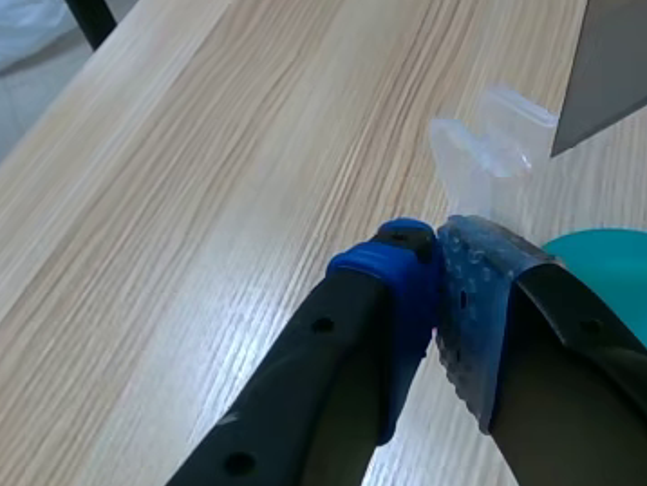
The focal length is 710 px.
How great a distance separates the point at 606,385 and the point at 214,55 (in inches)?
15.73

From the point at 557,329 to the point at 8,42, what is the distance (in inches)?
80.29

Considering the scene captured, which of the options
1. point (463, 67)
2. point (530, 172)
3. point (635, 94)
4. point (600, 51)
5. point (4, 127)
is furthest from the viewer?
point (4, 127)

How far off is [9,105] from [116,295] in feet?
5.553

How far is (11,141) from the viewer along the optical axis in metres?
1.746

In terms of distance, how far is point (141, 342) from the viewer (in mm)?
316

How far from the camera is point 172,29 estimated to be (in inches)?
18.52

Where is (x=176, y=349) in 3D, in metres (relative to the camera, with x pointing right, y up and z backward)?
(-0.062, -0.045, -0.309)

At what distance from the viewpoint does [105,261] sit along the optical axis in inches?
13.87

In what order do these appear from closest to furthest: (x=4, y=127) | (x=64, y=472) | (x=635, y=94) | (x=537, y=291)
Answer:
1. (x=537, y=291)
2. (x=635, y=94)
3. (x=64, y=472)
4. (x=4, y=127)

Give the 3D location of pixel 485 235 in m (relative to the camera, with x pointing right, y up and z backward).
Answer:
(0.026, 0.001, -0.111)

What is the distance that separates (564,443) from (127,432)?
23.8cm

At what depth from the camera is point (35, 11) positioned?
6.014ft

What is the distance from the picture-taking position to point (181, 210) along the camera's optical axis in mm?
362

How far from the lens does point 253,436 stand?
0.232 ft

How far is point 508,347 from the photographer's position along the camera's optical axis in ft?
0.323

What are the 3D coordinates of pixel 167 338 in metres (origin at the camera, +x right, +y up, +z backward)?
(-0.067, -0.041, -0.315)

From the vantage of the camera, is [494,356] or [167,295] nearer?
[494,356]

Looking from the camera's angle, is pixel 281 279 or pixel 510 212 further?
pixel 281 279

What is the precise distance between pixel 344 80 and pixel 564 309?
323 mm

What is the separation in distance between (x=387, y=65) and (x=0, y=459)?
0.876 ft

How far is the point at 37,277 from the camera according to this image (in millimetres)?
356

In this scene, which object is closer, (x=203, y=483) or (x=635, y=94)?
(x=203, y=483)
